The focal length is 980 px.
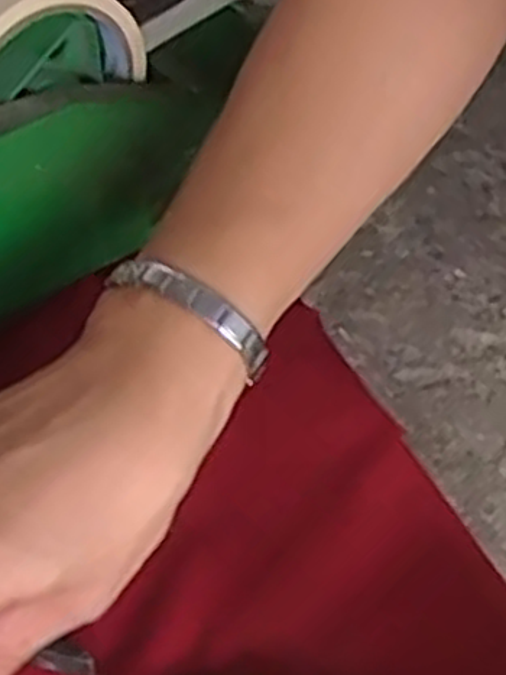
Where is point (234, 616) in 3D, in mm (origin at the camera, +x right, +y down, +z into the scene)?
(-7, 99, 345)

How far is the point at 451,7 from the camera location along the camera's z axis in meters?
0.347

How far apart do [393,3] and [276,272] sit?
0.099 metres

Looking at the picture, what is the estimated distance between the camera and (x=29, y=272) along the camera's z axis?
0.413m

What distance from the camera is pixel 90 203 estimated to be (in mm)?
415

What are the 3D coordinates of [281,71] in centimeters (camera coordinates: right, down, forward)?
(0.9, -8.8, 33.3)

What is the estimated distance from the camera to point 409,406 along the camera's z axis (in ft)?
4.495

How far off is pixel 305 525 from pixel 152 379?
4.72 inches

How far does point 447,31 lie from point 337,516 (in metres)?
0.181

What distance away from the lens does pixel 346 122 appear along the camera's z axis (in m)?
0.329

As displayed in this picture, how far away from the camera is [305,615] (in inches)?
13.68

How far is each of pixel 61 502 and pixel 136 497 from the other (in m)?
0.023

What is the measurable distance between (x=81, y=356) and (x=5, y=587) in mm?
76

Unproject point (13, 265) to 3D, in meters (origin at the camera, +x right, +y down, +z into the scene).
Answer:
(-0.100, -0.030, 0.405)

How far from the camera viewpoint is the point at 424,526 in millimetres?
387

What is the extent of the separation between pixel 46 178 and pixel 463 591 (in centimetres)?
22.8

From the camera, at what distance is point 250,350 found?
0.305 m

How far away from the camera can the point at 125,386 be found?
28.9cm
